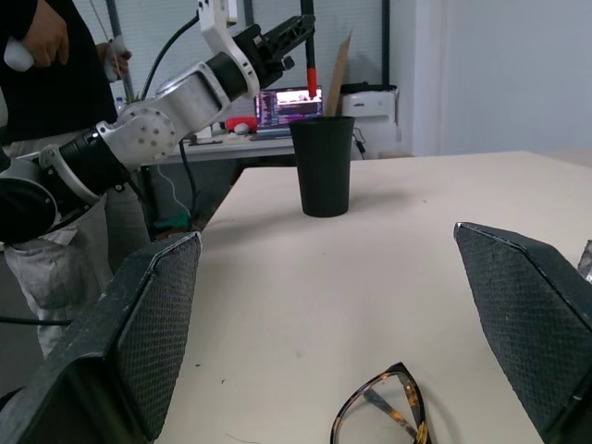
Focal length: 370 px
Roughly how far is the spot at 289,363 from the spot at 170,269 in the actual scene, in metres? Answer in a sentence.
distance from the spot at 289,363 to the spot at 170,269 is roughly 0.158 metres
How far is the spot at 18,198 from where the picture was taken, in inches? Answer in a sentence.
The spot at 18,198 is at a depth of 11.8 inches.
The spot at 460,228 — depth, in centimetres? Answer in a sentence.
The estimated depth of the spot at 460,228 from the camera is 9.6 centimetres.
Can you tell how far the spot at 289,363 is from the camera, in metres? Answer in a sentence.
In camera coordinates, the spot at 289,363 has a depth of 0.214 metres.
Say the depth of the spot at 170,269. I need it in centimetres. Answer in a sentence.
The spot at 170,269 appears at a camera distance of 7.6 centimetres.
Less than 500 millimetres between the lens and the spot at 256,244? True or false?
true
